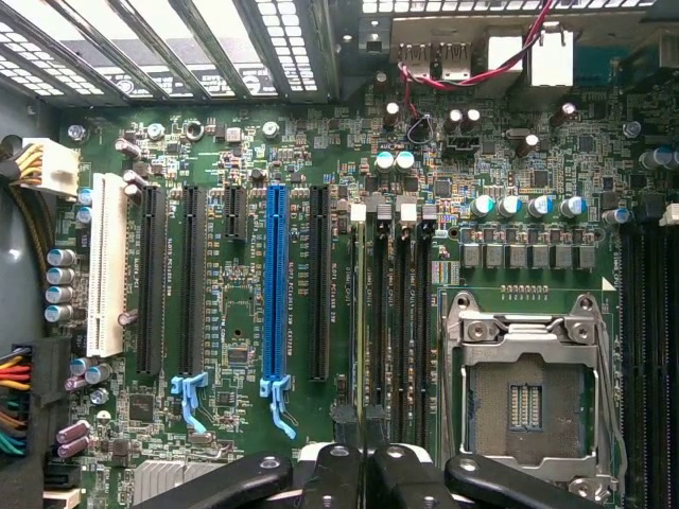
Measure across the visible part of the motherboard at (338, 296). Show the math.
Real size ~ 27.9 cm
Opposite edges: (53, 298), (643, 295)
Apparent size = sqrt((643 - 53)**2 + (298 - 295)**2) = 590 px
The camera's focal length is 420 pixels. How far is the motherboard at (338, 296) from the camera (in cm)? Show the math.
Depth = focal length * real size / apparent size = 420 * 27.9 / 590 = 19.9 cm
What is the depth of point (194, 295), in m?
0.201
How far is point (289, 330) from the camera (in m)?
0.201
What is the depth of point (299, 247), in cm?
20.3
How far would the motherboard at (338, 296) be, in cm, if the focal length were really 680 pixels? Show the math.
Depth = focal length * real size / apparent size = 680 * 27.9 / 590 = 32.2 cm
